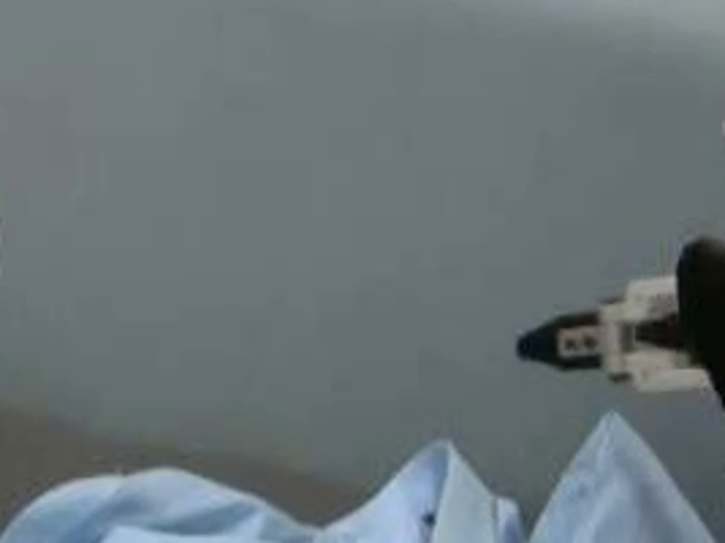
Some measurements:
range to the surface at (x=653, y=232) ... 54.1 cm
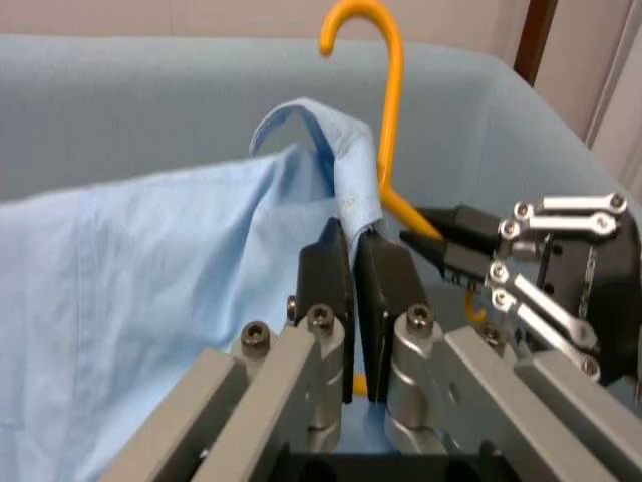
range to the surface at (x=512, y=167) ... 59.7 cm
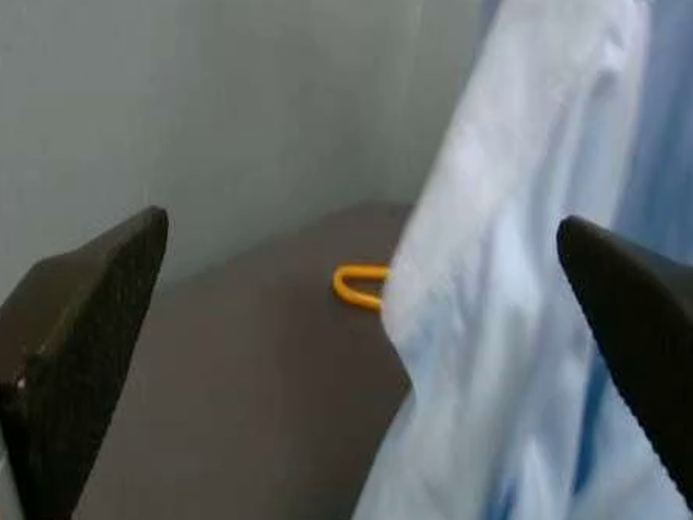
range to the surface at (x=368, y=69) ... 75.6 cm
